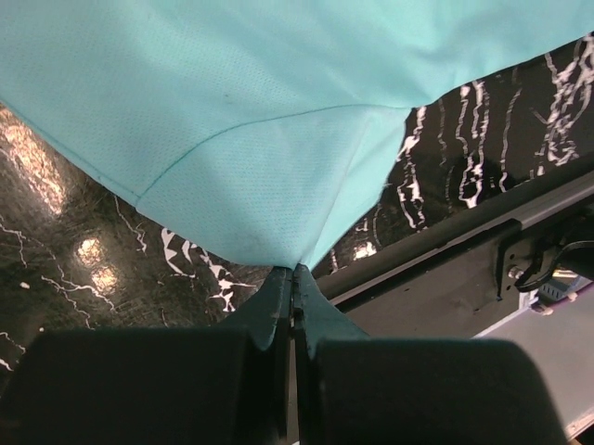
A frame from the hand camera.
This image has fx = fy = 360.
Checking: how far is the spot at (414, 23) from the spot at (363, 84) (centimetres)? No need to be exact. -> 5 centimetres.
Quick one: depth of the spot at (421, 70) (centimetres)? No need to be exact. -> 23 centimetres.
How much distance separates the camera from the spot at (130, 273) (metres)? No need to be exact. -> 0.21 metres.
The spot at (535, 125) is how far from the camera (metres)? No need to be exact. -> 0.31 metres.
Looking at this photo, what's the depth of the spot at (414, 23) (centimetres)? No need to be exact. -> 22 centimetres.
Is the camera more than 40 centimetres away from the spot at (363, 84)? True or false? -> False.
